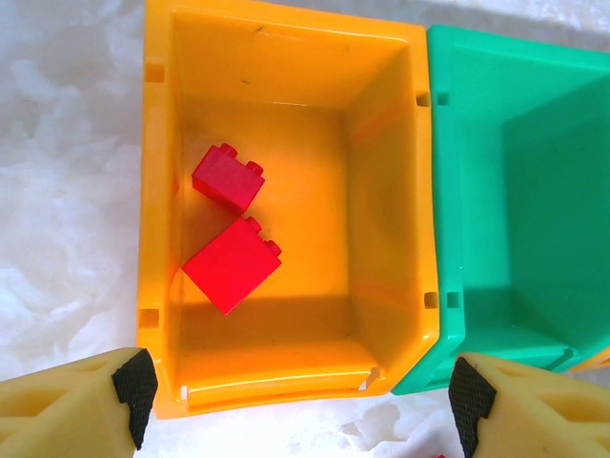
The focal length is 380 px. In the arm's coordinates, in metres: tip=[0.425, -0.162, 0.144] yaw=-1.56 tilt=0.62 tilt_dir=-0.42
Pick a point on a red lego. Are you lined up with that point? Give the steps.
Red lego: at (235, 261)
Where the gripper would land if lowered vertically: (238, 312)
Error right in the image ≈ -0.006 m
Error up in the image ≈ 0.028 m
Image right, in the arm's axes = (cos(yaw), sin(yaw)) = (cos(-1.56), sin(-1.56)) = (0.011, -1.000)
Image up, in the arm's axes = (-sin(yaw), cos(yaw)) = (1.000, 0.011)
Move = error right × image right + error up × image up = -0.006 × (0.011, -1.000) + 0.028 × (1.000, 0.011) = (0.028, 0.006) m
Target = tip + move = (0.425, -0.162) + (0.028, 0.006) = (0.453, -0.156) m
Distance to move = √(0.028² + 0.006²) = 0.029 m
Lined up (within 0.02 m)? 0.029 ≥ 0.02, so no
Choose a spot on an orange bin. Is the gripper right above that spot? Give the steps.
Orange bin: at (318, 95)
Where the gripper would land if lowered vertically: (238, 312)
Error right in the image ≈ 0.040 m
Error up in the image ≈ 0.125 m
Image right, in the arm's axes = (cos(yaw), sin(yaw)) = (cos(-1.56), sin(-1.56)) = (0.011, -1.000)
Image up, in the arm's axes = (-sin(yaw), cos(yaw)) = (1.000, 0.011)
Move = error right × image right + error up × image up = 0.040 × (0.011, -1.000) + 0.125 × (1.000, 0.011) = (0.125, -0.039) m
Target = tip + move = (0.425, -0.162) + (0.125, -0.039) = (0.550, -0.201) m
Distance to move = √(0.125² + (-0.039)²) = 0.131 m
Lined up (within 0.02 m)? 0.131 ≥ 0.02, so no
